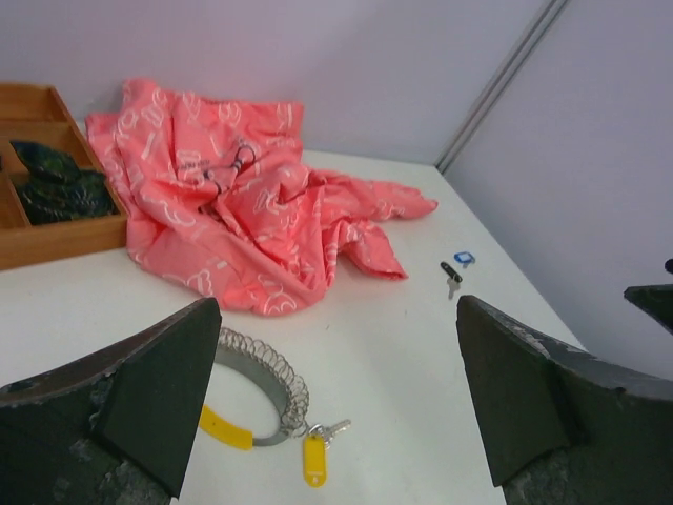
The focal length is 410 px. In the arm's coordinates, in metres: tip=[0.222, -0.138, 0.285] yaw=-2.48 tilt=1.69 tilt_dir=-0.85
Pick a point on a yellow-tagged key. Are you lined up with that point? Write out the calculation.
Yellow-tagged key: at (313, 444)
Spot straight below the gripper: below the image
Gap right in the image ≈ 0.099 m
Gap up in the image ≈ 0.071 m
Image right, in the arm's axes = (cos(yaw), sin(yaw)) = (cos(-2.48), sin(-2.48)) = (-0.789, -0.614)
Image up, in the arm's axes = (-sin(yaw), cos(yaw)) = (0.614, -0.789)
Move = gap right × image right + gap up × image up = 0.099 × (-0.789, -0.614) + 0.071 × (0.614, -0.789) = (-0.035, -0.117) m
Target = tip + move = (0.222, -0.138) + (-0.035, -0.117) = (0.187, -0.255) m
Distance to move = √((-0.035)² + (-0.117)²) = 0.122 m
Lined up (within 0.02 m)? 0.122 ≥ 0.02, so no
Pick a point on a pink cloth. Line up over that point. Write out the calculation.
Pink cloth: at (235, 221)
Spot straight below the gripper: below the image
Gap right in the image ≈ -0.033 m
Gap up in the image ≈ 0.319 m
Image right, in the arm's axes = (cos(yaw), sin(yaw)) = (cos(-2.48), sin(-2.48)) = (-0.789, -0.614)
Image up, in the arm's axes = (-sin(yaw), cos(yaw)) = (0.614, -0.789)
Move = gap right × image right + gap up × image up = -0.033 × (-0.789, -0.614) + 0.319 × (0.614, -0.789) = (0.222, -0.231) m
Target = tip + move = (0.222, -0.138) + (0.222, -0.231) = (0.444, -0.369) m
Distance to move = √(0.222² + (-0.231)²) = 0.320 m
Already lined up (within 0.02 m)? 0.320 ≥ 0.02, so no
